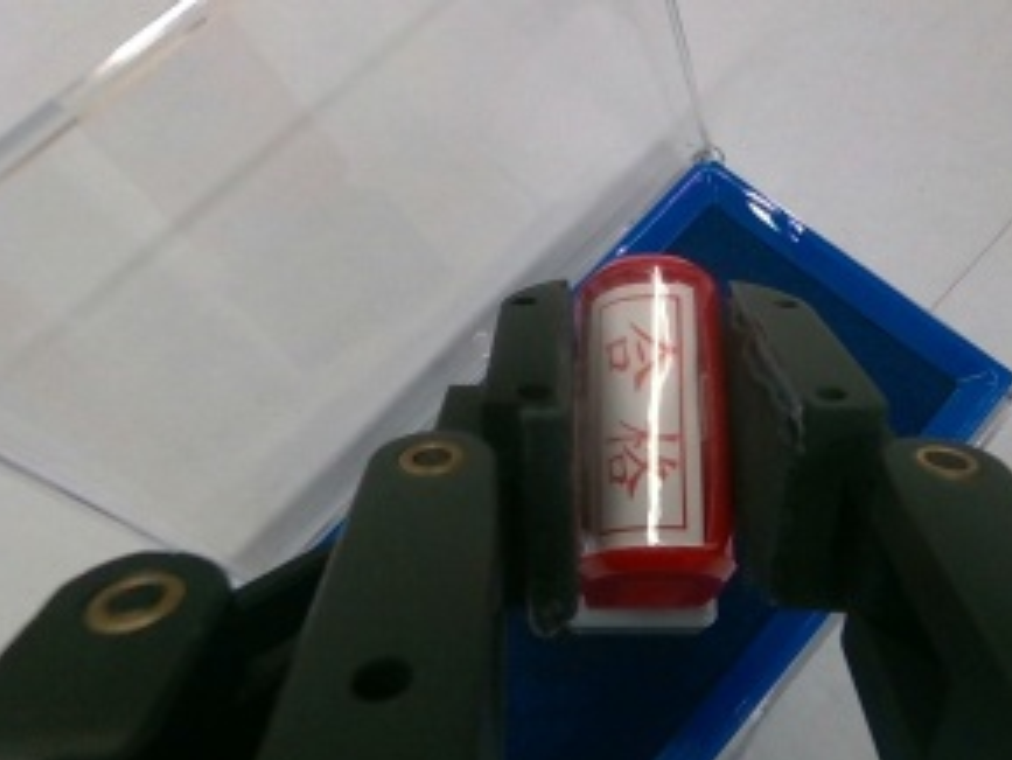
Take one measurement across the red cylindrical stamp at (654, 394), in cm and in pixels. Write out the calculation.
Actual size ≈ 4.9 cm
Edge pixels: (652, 256), (658, 607)
Apparent size = √((658 - 652)² + (607 - 256)²) = 351 px
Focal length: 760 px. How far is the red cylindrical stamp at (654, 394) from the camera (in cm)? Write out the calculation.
Distance = focal length · actual size / apparent size = 760 · 4.9 / 351 = 10.6 cm
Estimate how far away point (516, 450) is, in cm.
8.5
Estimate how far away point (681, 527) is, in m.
0.099
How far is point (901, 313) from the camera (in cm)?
15.9
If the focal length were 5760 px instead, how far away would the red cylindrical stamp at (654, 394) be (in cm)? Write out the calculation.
Distance = focal length · actual size / apparent size = 5760 · 4.9 / 351 = 80.4 cm
